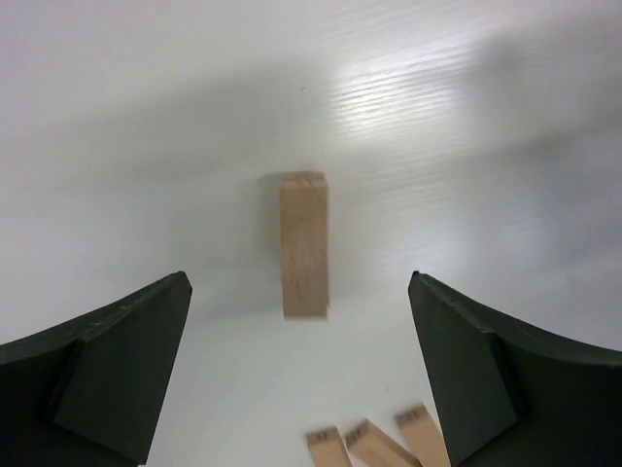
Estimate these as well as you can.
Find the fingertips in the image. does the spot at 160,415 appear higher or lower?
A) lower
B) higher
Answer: A) lower
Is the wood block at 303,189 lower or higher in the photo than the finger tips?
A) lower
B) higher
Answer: B) higher
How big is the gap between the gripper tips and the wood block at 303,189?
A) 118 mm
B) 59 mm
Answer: B) 59 mm
